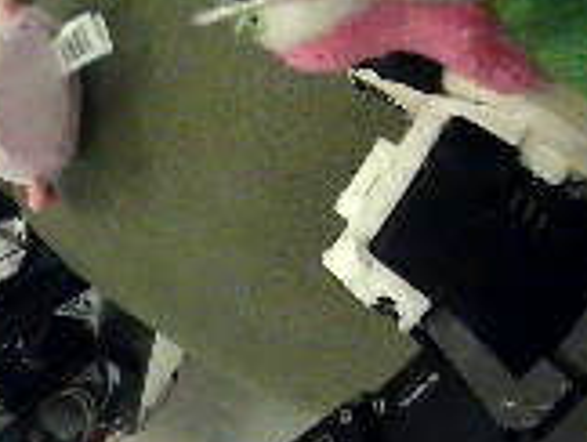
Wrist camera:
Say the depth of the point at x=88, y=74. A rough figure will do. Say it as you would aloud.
Sixteen centimetres
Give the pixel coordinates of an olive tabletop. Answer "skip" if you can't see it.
x=204, y=182
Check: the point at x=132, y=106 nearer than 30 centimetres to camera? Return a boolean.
True
